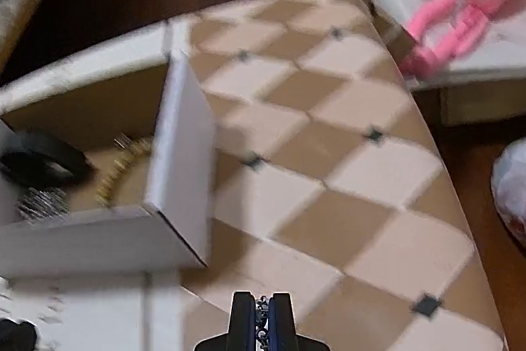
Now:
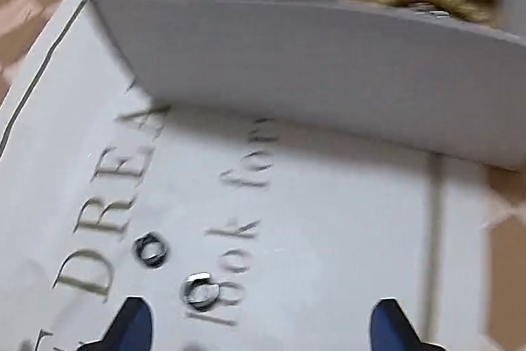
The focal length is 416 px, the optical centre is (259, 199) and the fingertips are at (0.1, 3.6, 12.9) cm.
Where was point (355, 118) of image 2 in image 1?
[90, 268]
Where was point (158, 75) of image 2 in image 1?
out of view
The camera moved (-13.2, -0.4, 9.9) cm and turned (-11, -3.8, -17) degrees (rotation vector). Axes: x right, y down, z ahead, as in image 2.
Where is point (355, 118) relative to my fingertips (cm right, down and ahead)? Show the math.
In image 1: (90, 268)
Lens distortion: too large to triangulate
Estimated depth ≈ 16.0 cm
Right of the camera = (x − centre x) × depth ÷ focal length = (355 − 259) × 16.0 ÷ 416 = 3.7 cm
Down from the camera = (y − centre y) × depth ÷ focal length = (118 − 199) × 16.0 ÷ 416 = -3.1 cm
Offset = (right, down, depth) − fingertips = (3.7, -3.1, 16.0) − (0.1, 3.6, 12.9) = (3.6, -6.7, 3.1) cm
Between the fingers? no
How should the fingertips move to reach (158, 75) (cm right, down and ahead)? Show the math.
In image 1: out of view, so can't triangulate
Estimated depth ≈ 17.3 cm
Right of the camera ≈ -4.5 cm
Down from the camera ≈ -5.4 cm
Offset = (right, down, depth) − fingertips = (-4.5, -5.4, 17.3) − (0.1, 3.6, 12.9) = (-4.6, -9.0, 4.4) cm
Between the fingers? no
